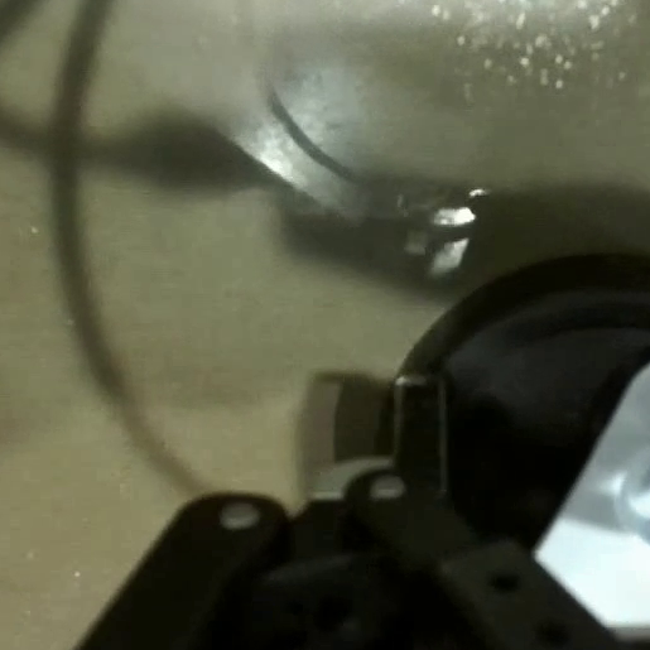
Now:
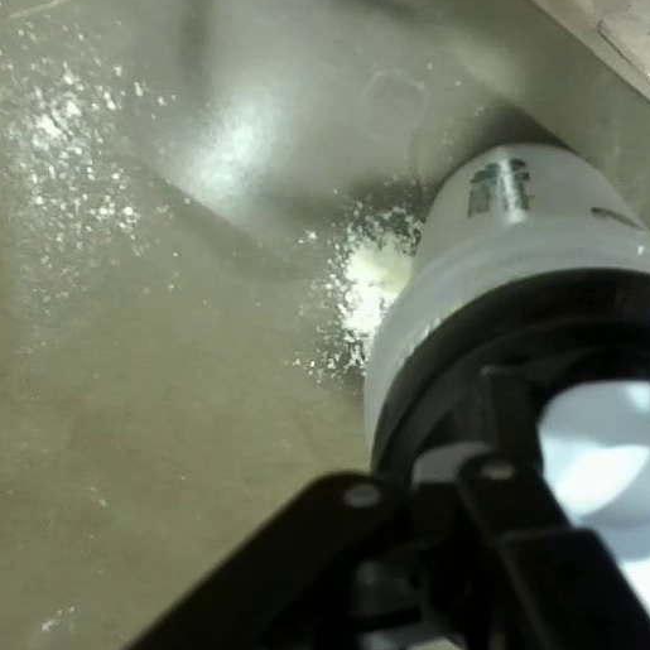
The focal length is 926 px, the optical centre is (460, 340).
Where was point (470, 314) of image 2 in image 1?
moved
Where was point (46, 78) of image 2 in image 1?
out of view
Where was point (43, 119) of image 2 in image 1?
out of view
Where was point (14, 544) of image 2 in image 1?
out of view
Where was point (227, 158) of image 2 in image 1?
out of view
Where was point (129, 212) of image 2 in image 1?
out of view
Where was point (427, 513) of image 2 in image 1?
on the gripper
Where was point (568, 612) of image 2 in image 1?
on the gripper
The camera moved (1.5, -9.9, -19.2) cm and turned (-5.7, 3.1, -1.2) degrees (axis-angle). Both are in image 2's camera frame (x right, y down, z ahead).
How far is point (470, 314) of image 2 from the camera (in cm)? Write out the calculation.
Same point in image 1: it moved, so can't triangulate
Depth ~ 18.3 cm
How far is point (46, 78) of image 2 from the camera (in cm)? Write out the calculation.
Same point in image 1: out of view, so can't triangulate
Depth ~ 30.4 cm
